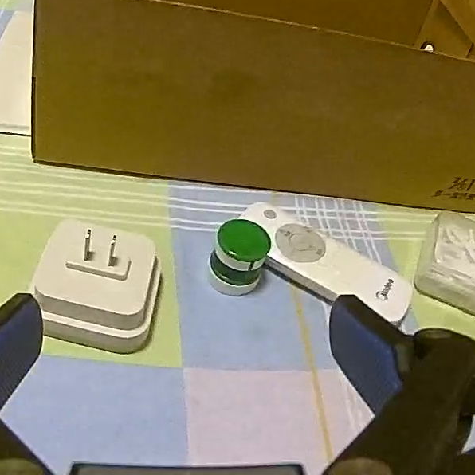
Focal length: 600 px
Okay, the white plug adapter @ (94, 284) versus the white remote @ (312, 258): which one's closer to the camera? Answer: white plug adapter
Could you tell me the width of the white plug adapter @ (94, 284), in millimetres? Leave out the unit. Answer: 61
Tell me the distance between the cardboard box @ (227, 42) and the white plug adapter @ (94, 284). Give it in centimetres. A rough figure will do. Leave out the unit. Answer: 15
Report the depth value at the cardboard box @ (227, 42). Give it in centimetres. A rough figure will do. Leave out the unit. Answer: 32
